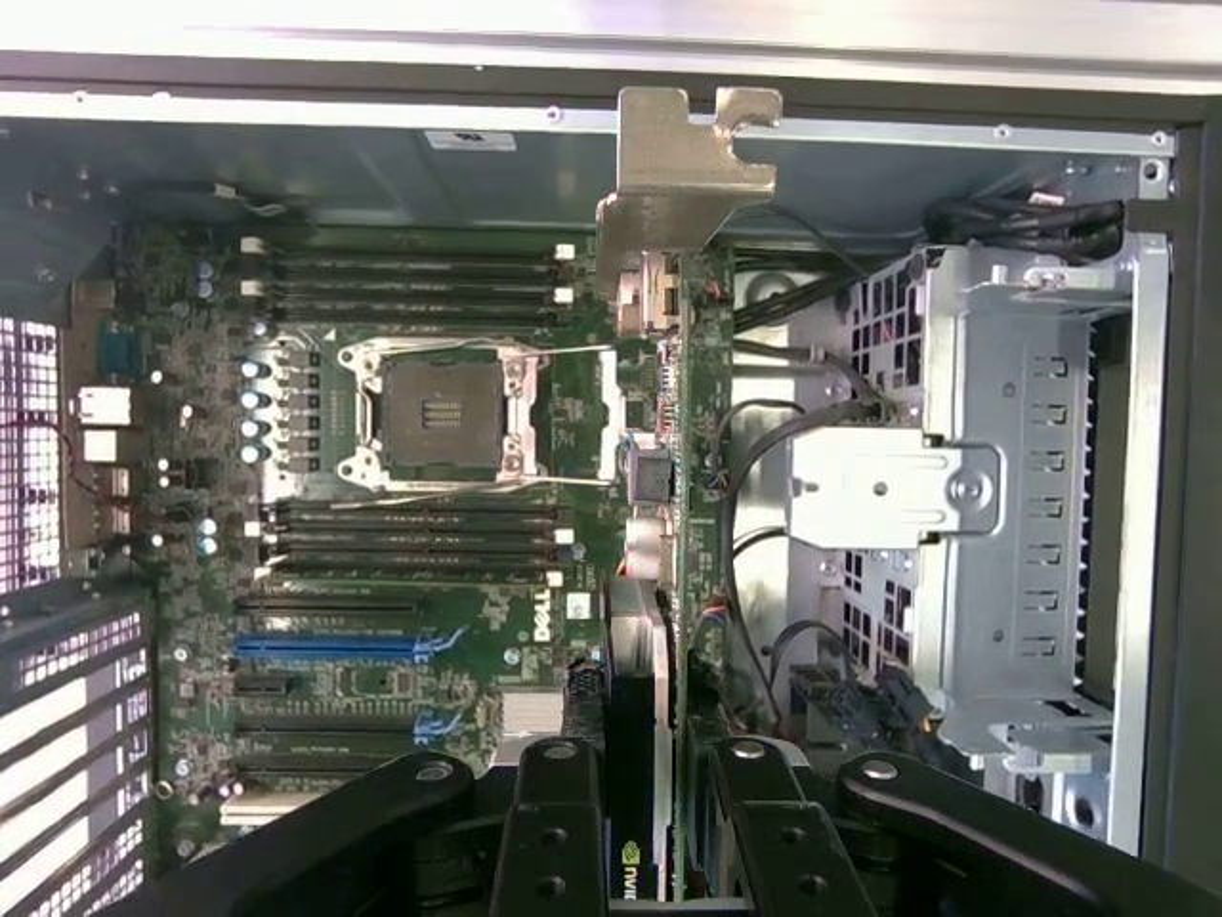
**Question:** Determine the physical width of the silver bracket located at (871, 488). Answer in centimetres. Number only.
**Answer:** 4.8

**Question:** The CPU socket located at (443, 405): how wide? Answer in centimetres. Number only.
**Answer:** 8.6

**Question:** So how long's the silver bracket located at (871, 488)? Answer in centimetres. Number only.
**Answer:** 8.2

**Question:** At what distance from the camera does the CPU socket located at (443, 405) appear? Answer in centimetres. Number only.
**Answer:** 36.9

